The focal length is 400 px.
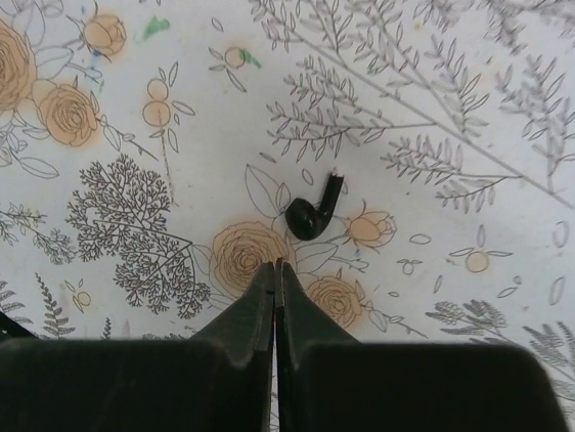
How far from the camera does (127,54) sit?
17.0 cm

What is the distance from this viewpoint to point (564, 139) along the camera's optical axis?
0.510ft

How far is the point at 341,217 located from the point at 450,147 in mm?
52

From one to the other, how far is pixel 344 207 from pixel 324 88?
0.050 meters

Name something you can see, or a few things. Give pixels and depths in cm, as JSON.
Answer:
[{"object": "floral tablecloth", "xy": [443, 93], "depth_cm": 15.7}]

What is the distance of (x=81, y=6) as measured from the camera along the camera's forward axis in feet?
0.550

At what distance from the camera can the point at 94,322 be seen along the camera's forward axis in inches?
8.02

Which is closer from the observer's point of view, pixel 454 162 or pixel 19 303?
pixel 454 162

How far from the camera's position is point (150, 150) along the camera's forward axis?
0.178 m

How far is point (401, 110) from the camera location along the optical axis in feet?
0.527

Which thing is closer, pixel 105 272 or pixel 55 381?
pixel 55 381

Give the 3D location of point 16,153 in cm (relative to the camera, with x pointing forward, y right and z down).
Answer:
(18.7, -12.9, -3.0)

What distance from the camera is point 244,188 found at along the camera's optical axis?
0.177m

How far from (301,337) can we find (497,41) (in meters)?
0.137

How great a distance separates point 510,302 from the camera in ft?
0.567

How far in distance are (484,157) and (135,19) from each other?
0.503 feet

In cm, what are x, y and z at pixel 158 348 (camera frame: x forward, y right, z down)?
(3.4, -1.1, 1.1)

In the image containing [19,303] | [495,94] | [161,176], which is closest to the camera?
[495,94]
